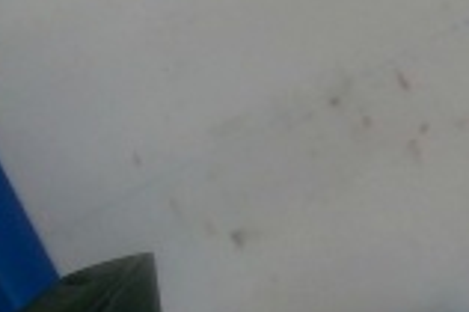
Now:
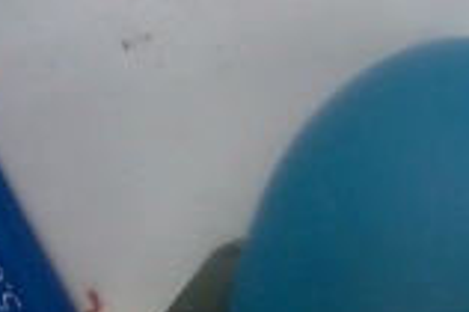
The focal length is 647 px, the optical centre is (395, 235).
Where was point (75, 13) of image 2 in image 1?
[194, 310]
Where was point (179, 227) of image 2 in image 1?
out of view
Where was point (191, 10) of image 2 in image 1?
[275, 303]
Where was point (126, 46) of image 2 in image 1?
out of view
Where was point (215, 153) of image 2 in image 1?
out of view
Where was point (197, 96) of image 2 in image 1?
out of view
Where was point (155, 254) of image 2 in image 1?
out of view
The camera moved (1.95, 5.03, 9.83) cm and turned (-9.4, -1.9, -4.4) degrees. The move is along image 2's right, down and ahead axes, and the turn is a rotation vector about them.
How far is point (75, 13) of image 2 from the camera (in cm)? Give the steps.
Same point in image 1: (194, 310)
Lens distortion: small
With the camera's turn undone = (194, 310) rotated by (9.4, 1.9, 4.4) degrees = (217, 189)
Parallax in y = 189 - 13 = 176 px
Pixels from centre = 189 - 235 = -46 px
Depth = (focal length * move down - pixels from centre * move ahead) / parallax = (647 * 5.03 - (-46) * 9.83) / 176 = (3254.41 - (-452.18)) / 176 = 3706.59 / 176 = 21.1 cm
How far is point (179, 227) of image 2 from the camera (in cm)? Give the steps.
Same point in image 1: out of view, so can't triangulate
Estimated depth ~ 22.6 cm
